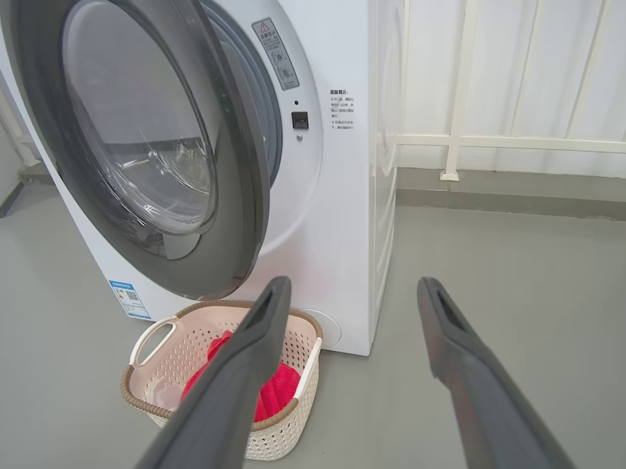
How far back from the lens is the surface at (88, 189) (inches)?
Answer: It's roughly 23.3 inches from the lens.
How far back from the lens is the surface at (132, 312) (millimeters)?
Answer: Roughly 810 millimeters from the viewpoint.
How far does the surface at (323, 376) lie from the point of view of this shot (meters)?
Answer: That's 0.637 meters.
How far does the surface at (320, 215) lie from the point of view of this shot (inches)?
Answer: Its depth is about 19.9 inches.
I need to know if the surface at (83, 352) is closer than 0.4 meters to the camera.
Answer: no
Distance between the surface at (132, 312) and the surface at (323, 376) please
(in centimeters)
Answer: Just about 50.4 centimeters.
